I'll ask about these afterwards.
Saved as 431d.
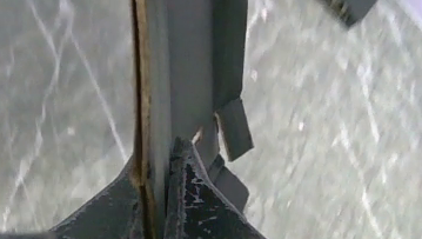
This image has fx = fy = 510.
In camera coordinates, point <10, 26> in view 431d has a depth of 396 millimeters.
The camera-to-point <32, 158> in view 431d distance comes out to 373 millimeters.
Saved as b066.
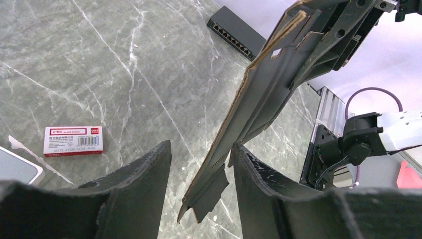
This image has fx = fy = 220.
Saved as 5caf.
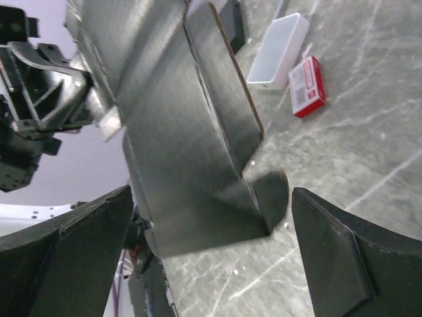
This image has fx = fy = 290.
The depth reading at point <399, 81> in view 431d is 591 millimeters.
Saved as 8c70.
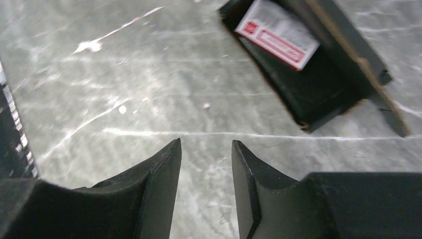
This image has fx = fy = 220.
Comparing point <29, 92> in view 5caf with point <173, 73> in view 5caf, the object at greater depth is point <29, 92> in view 5caf.
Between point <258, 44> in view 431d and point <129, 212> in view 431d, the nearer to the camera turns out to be point <129, 212> in view 431d.
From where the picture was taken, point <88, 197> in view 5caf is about 886 millimeters away.
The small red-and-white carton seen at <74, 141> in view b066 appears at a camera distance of 292 millimeters.
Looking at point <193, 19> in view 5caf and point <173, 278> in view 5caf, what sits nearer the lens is point <193, 19> in view 5caf.
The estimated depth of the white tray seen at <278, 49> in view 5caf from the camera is 393 millimeters.
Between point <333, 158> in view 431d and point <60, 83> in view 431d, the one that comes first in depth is point <60, 83> in view 431d.
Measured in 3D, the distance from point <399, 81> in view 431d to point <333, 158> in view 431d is 152 millimeters.
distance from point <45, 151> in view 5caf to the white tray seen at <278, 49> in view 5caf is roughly 349 millimeters
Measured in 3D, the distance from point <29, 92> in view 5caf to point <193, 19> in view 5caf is 247 millimeters.
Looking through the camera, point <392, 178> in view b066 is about 643 millimeters away.
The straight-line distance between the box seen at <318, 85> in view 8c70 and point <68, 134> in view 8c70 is 279 millimeters.
